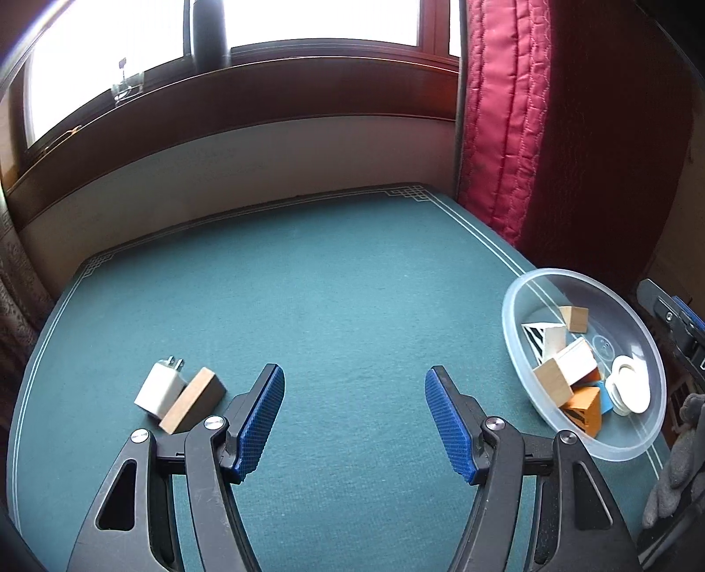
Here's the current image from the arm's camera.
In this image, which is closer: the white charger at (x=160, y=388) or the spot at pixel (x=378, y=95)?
the white charger at (x=160, y=388)
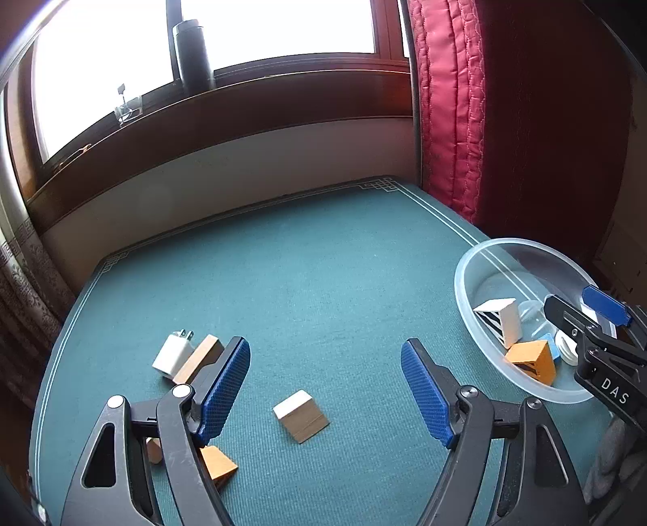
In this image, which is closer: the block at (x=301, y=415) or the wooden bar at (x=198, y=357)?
the block
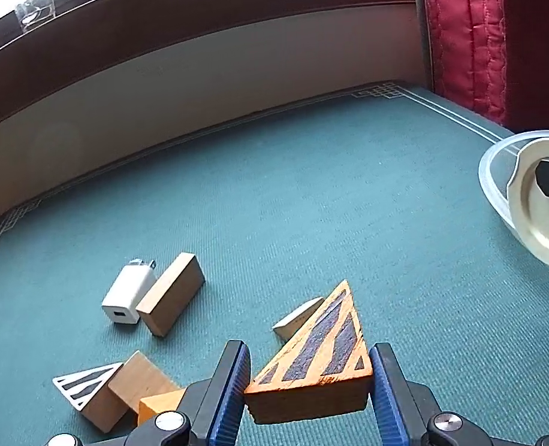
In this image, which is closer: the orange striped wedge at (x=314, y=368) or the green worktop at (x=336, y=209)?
the orange striped wedge
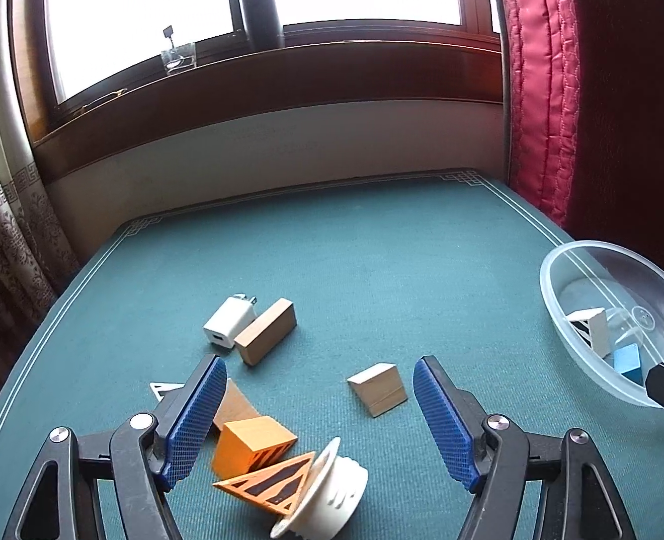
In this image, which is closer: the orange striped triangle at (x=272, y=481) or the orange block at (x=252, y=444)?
the orange striped triangle
